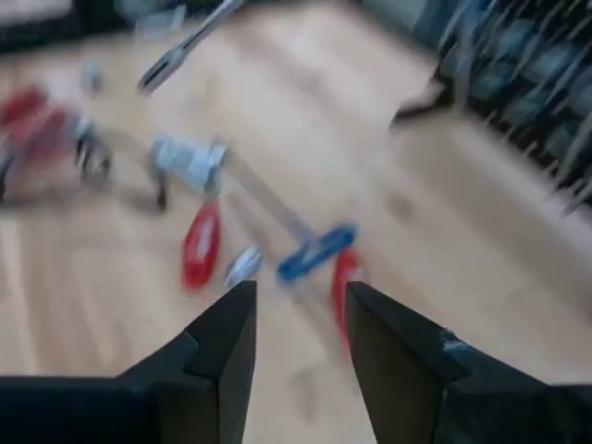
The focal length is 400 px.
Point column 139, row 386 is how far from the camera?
About 0.034 m.
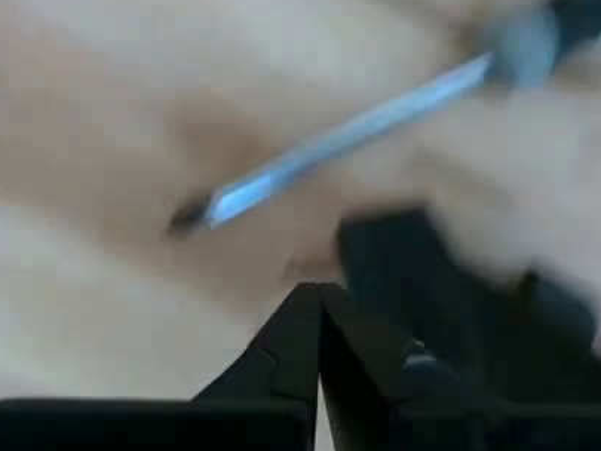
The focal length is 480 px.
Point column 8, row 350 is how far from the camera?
About 0.137 m.
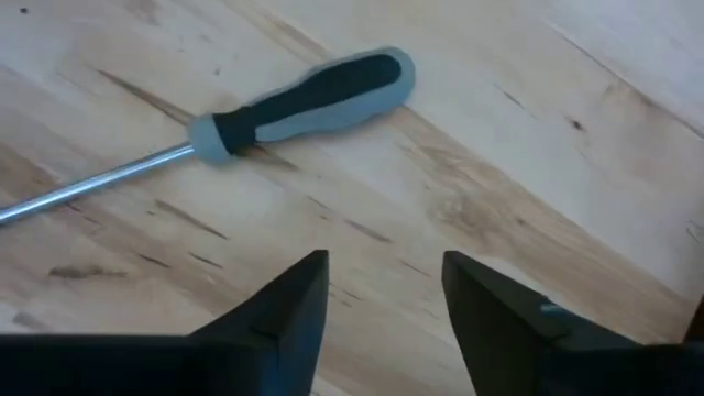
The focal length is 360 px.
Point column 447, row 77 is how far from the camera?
About 0.185 m.
